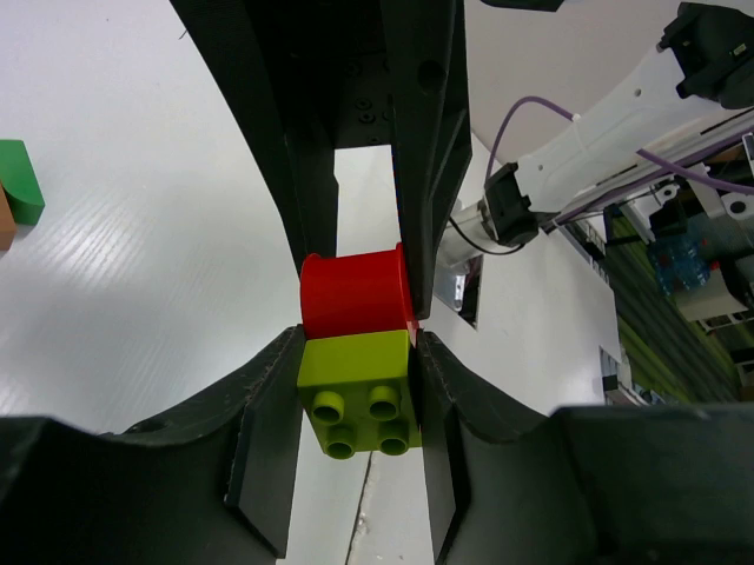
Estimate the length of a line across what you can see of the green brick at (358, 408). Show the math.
Physical size ≈ 3.5 cm
Endpoints: (351, 335), (363, 450)
Size in the image = √((363 − 351)² + (450 − 335)²) = 116 px
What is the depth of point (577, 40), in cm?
70.3
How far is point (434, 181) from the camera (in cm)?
15.8
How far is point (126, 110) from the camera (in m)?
0.394
